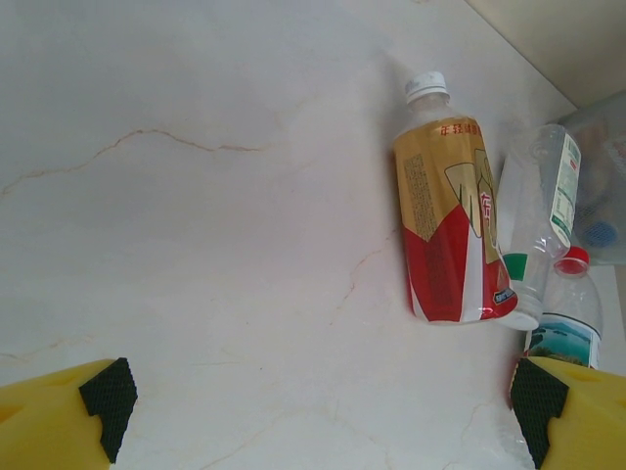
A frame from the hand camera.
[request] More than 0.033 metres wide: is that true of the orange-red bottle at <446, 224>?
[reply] Yes
